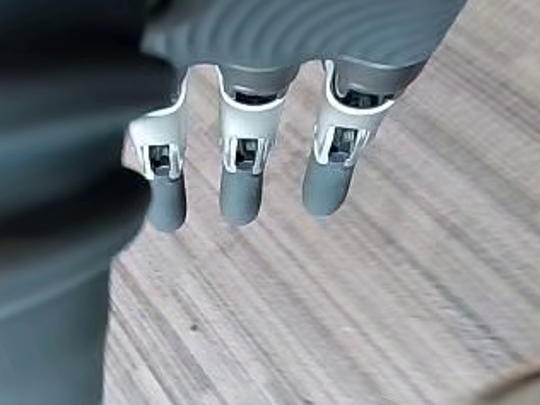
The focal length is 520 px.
What's nearer the camera in this picture, pixel [479, 352] or pixel [293, 327]? pixel [479, 352]
Distance between pixel [479, 352] and pixel [293, 327] please around 0.204 m
In the actual world, pixel [375, 24] is how far from pixel [257, 31]? around 0.020 m
depth of pixel [257, 31] around 0.085 m
